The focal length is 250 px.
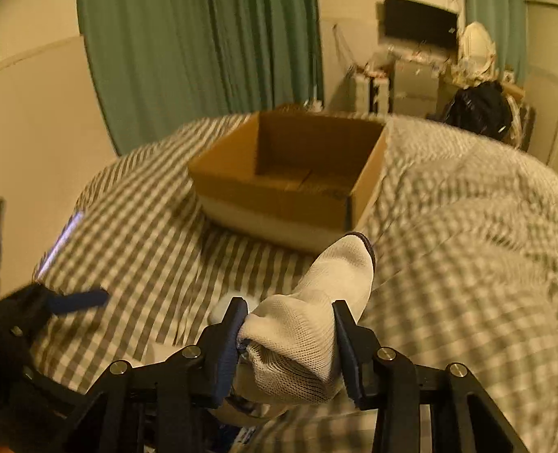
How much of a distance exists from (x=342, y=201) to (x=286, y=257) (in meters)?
0.116

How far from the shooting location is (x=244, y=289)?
288 mm

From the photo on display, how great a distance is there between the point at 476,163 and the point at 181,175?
50.8 cm

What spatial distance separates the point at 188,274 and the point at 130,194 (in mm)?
156

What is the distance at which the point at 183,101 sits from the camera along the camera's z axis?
4.558 ft

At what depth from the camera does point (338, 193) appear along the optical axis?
0.221 meters

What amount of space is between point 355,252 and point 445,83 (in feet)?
7.663

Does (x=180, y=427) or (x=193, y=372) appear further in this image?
(x=193, y=372)

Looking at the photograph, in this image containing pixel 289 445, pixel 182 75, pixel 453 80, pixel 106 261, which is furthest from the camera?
pixel 453 80

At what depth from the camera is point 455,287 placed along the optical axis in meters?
0.149

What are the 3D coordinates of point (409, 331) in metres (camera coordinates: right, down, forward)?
(0.085, 0.067, 0.137)

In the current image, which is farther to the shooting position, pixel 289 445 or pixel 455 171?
pixel 455 171

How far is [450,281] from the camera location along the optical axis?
156mm

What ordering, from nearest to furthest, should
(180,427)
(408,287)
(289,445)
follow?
(180,427), (289,445), (408,287)

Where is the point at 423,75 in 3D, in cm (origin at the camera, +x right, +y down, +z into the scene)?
(111.3, -121.8, 147.3)

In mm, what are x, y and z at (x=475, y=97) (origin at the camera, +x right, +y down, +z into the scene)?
(1072, -743, 936)

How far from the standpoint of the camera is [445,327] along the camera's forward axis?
0.406ft

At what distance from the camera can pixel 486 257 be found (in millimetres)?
168

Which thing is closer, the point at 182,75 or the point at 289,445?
the point at 289,445

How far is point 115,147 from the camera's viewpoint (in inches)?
33.14

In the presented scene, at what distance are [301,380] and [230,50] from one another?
2.492 meters

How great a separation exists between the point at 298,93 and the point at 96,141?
1968 mm

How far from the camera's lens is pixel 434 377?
0.059 m
